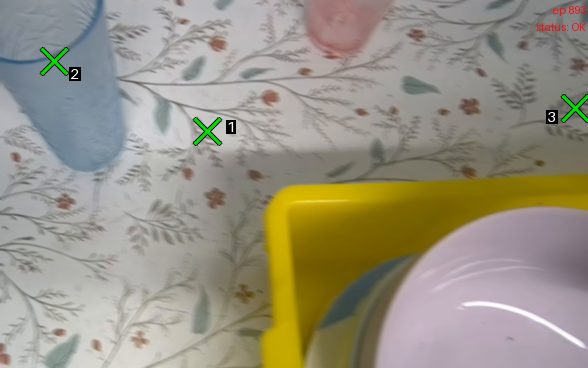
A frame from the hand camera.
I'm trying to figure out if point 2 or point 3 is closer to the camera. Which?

point 2

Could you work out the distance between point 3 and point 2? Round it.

approximately 43 centimetres

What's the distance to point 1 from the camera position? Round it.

approximately 38 centimetres

